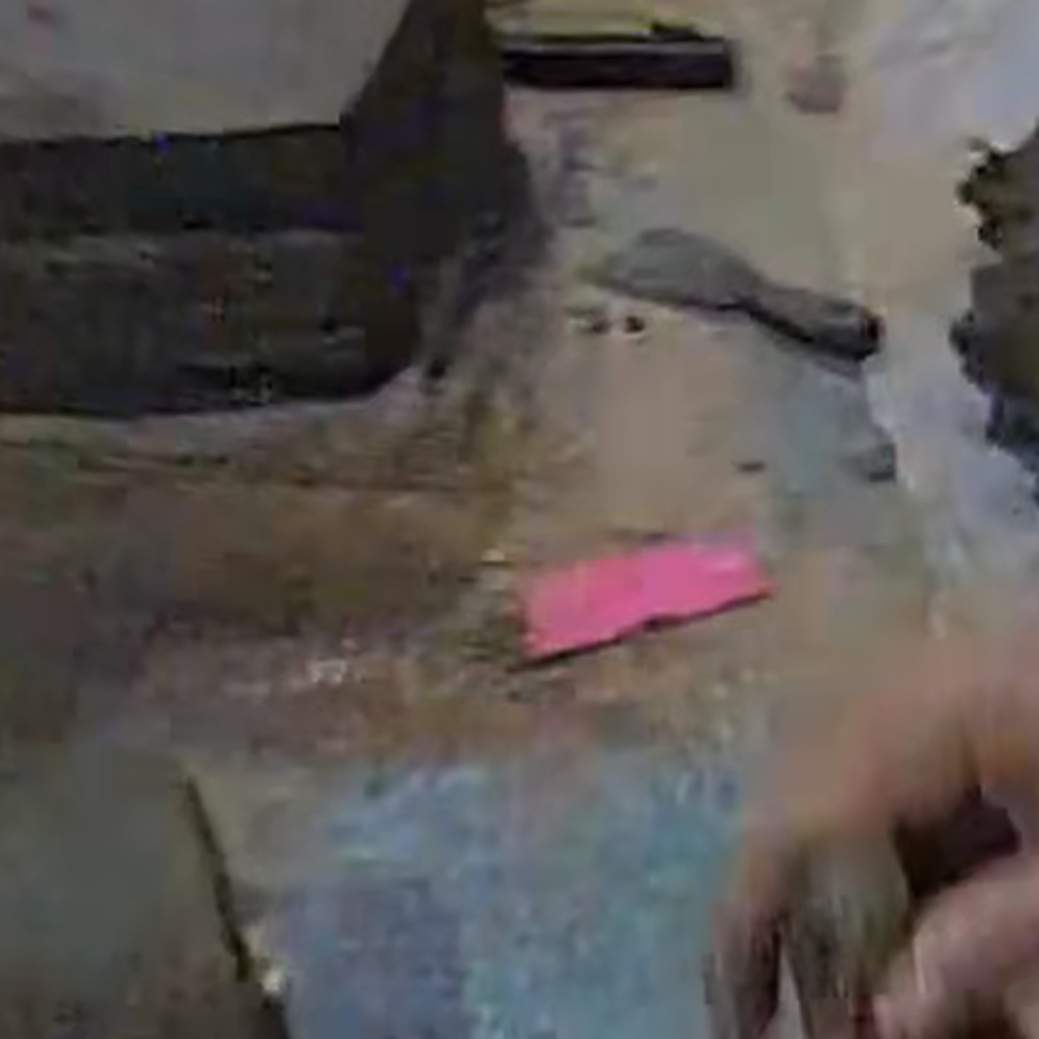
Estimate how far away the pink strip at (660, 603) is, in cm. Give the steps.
Endpoints: (521, 625), (757, 557)
True span ≈ 11.5 cm
Span in pixels = √((757 − 521)² + (625 − 557)²) = 246 px
Focal length ≈ 1860 px
Distance = focal length × true span / span in pixels = 1860 × 11.5 / 246 = 87.0 cm
